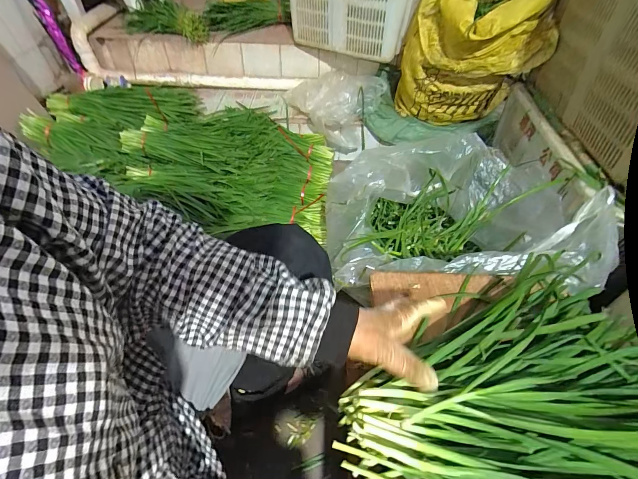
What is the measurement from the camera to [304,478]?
61.6 cm

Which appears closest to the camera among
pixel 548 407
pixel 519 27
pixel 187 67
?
pixel 548 407

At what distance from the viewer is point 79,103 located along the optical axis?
1.150m

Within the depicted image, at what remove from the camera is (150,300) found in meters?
0.303

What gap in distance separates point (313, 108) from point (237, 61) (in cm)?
48.3

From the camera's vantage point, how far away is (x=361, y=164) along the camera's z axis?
0.770 meters

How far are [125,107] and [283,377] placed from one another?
1127 millimetres

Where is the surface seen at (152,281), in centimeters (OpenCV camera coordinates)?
(-15.3, 3.8, 29.0)

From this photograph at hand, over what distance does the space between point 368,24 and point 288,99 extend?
1.260 ft

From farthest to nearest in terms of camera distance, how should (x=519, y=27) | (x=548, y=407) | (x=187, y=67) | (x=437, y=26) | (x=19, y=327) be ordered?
1. (x=187, y=67)
2. (x=437, y=26)
3. (x=519, y=27)
4. (x=548, y=407)
5. (x=19, y=327)

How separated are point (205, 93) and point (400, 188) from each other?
100.1 cm

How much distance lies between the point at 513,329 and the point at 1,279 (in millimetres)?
474

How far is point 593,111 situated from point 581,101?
36 mm

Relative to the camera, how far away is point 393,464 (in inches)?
12.10

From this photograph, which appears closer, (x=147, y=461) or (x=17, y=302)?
(x=17, y=302)

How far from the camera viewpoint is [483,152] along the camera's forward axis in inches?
28.03

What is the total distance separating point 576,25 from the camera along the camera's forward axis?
72.5 centimetres

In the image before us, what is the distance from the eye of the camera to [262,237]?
40.2 centimetres

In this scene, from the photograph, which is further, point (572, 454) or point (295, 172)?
point (295, 172)

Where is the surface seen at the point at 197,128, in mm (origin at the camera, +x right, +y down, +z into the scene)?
(-442, -402, 1142)

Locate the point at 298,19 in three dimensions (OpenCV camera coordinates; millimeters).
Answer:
(-73, -791, 1130)

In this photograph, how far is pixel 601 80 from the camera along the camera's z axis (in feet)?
2.079

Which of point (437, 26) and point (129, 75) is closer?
point (437, 26)
